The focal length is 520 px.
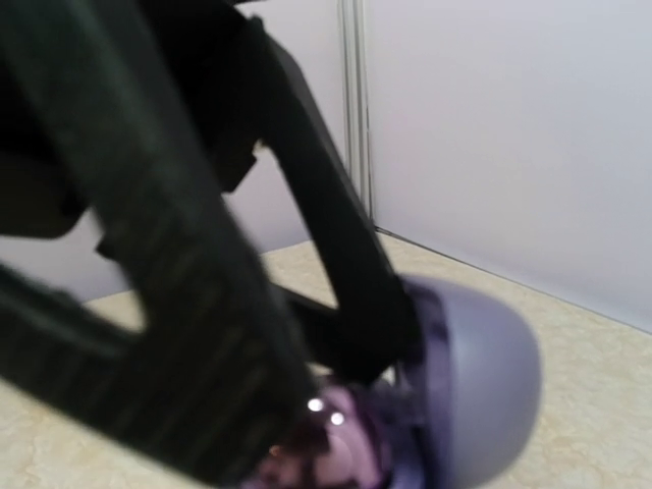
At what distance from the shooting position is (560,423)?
39.5 cm

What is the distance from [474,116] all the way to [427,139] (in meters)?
0.103

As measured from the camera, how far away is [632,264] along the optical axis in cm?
54.9

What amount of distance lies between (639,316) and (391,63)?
1.734 feet

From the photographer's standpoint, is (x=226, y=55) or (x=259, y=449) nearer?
(x=259, y=449)

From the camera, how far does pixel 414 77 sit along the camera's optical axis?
2.558ft

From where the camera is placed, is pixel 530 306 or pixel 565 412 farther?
pixel 530 306

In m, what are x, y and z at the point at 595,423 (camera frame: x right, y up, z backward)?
(0.228, -0.149, -0.390)

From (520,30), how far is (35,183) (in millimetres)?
643

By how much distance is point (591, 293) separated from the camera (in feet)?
1.982

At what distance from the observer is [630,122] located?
515 mm

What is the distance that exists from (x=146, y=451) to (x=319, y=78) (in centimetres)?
86.0

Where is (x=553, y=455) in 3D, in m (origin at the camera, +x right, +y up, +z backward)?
(0.178, -0.162, -0.362)

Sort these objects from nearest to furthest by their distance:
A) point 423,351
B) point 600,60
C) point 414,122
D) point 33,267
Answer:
point 423,351
point 600,60
point 33,267
point 414,122

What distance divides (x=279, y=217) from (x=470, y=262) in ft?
1.054

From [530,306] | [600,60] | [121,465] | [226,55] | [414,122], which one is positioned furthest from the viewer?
[414,122]

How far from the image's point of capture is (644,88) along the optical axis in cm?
49.0

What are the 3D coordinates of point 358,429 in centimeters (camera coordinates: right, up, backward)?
(0.6, -2.8, -7.5)

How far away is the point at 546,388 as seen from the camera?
0.441m

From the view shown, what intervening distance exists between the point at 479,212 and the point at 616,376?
34.1cm

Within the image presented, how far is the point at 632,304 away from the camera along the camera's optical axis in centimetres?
55.8

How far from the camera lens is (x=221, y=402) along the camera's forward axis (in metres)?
0.043
